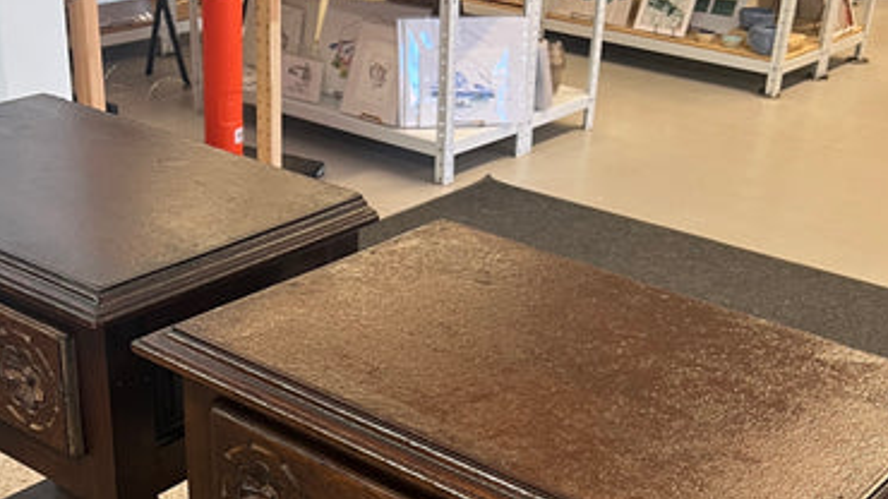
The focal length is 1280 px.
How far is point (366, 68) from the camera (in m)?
3.838
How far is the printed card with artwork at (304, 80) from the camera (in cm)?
408.2
